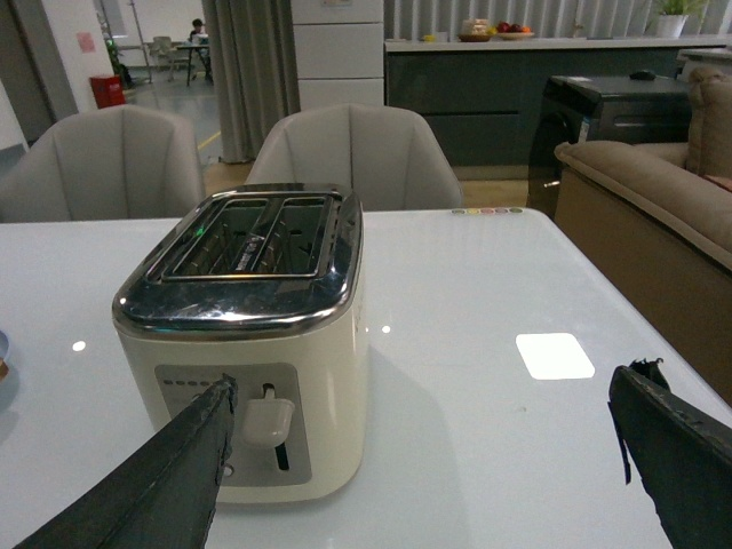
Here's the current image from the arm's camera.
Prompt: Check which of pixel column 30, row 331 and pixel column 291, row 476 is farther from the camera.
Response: Pixel column 30, row 331

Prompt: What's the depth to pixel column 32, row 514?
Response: 36.1 cm

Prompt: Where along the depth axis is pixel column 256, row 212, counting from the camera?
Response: 42.0 cm

